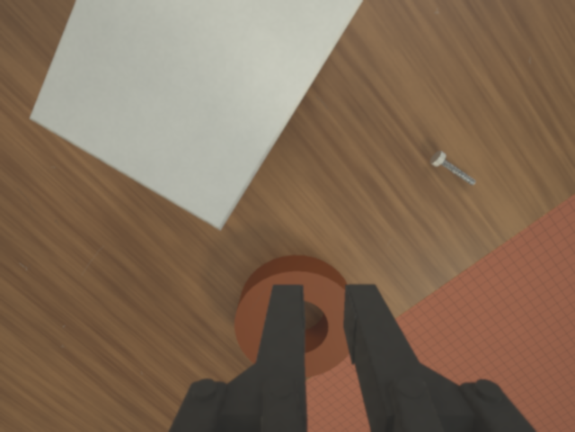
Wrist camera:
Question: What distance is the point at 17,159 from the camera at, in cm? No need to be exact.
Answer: About 17 cm from the camera.

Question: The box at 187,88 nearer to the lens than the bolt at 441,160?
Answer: yep

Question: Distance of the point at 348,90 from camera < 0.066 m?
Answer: nope

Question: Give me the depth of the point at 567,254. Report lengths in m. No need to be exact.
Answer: Depth: 1.17 m.

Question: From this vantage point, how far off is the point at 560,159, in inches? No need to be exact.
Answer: 6 in from the camera.

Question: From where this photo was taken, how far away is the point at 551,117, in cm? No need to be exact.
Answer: 16 cm.

